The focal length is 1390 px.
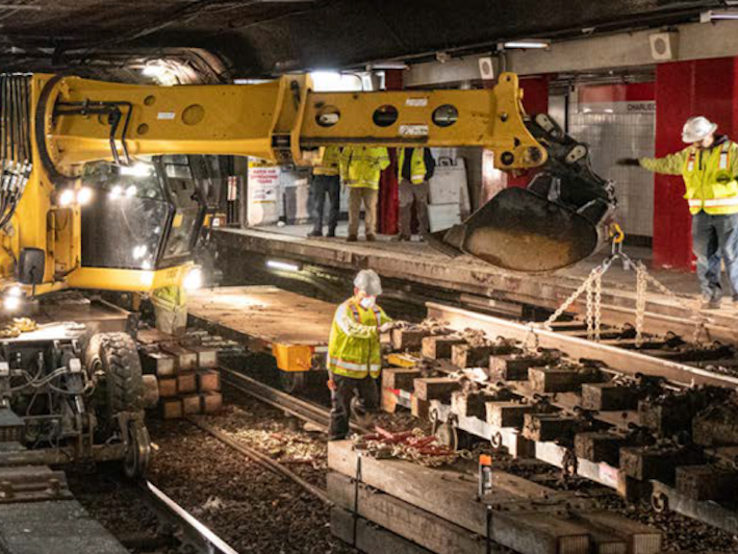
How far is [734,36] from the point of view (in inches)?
566

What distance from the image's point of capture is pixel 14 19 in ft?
54.4

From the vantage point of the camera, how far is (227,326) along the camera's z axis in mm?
15240

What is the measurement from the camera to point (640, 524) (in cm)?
818

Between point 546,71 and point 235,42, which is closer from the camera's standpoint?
point 546,71

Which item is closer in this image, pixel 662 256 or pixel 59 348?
pixel 59 348

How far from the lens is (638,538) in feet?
25.8

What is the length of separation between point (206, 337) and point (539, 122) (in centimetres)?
641

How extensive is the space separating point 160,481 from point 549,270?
3990mm

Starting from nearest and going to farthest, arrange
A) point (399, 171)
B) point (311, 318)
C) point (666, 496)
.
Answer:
point (666, 496)
point (311, 318)
point (399, 171)

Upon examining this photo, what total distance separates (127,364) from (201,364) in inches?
85.9

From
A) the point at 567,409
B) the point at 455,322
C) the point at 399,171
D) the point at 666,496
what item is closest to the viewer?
the point at 666,496

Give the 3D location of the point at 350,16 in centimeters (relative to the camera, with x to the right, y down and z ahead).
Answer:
(-26, -359, 1916)

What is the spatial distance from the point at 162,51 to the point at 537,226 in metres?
13.0

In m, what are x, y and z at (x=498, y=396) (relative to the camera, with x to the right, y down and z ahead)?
(0.99, 0.92, 10.69)

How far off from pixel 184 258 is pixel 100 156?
2.17 metres

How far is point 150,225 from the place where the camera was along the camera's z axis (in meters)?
12.6

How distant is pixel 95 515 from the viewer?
1054cm

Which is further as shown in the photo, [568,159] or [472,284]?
[472,284]

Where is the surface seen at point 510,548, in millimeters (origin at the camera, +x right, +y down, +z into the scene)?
(824, 1578, 8102)

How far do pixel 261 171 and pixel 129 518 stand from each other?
13.3 meters

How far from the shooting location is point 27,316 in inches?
472

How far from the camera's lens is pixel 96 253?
12.4 metres
